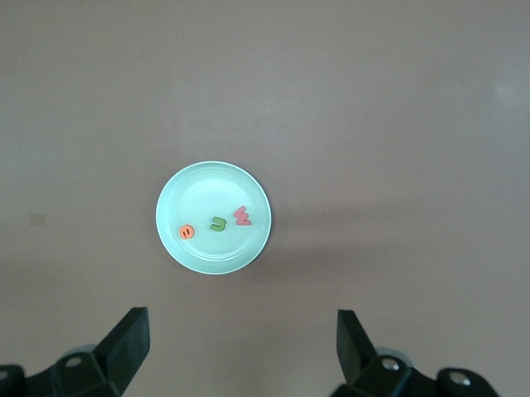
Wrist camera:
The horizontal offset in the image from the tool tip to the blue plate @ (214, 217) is 3.1 in to the left.
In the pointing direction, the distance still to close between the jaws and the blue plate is 16.1 in.
